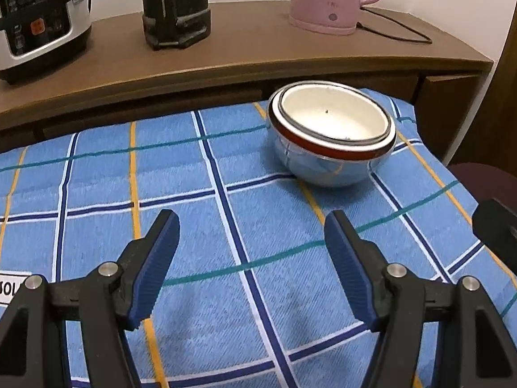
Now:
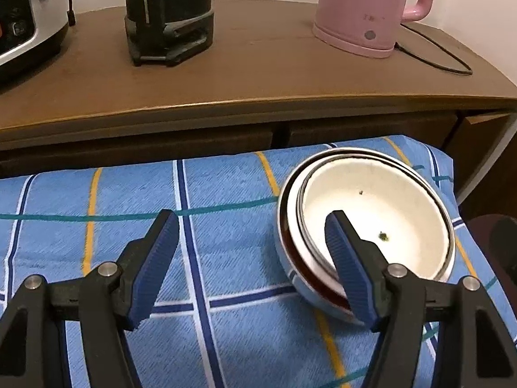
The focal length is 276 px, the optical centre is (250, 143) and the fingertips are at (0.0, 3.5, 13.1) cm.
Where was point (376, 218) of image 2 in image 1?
[340, 127]
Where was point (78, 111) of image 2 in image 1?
[114, 79]
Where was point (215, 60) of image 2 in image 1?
[214, 44]
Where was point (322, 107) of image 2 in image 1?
[296, 68]
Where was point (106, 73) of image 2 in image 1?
[130, 57]
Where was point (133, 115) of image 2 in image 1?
[158, 79]
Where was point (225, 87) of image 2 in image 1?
[224, 58]
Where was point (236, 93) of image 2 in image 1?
[232, 61]
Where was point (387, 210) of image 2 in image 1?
[348, 122]
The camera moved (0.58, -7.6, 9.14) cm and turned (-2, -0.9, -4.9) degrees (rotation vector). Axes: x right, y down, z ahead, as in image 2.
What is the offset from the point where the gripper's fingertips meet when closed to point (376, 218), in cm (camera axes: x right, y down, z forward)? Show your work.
In image 1: (340, 127)
Lens distortion: too large to triangulate
Estimated depth ≈ 19.3 cm
Right of the camera ≈ 9.9 cm
Down from the camera ≈ 5.9 cm
Offset = (right, down, depth) - fingertips = (9.9, 5.9, 19.3) - (0.0, 3.5, 13.1) = (9.9, 2.4, 6.2) cm
Would closing now pinch that exact spot? no
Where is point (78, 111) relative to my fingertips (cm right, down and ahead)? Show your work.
In image 1: (114, 79)
Lens distortion: too large to triangulate
Estimated depth ≈ 22.2 cm
Right of the camera ≈ -16.2 cm
Down from the camera ≈ -3.0 cm
Offset = (right, down, depth) - fingertips = (-16.2, -3.0, 22.2) - (0.0, 3.5, 13.1) = (-16.2, -6.5, 9.1) cm
Would closing now pinch that exact spot? no
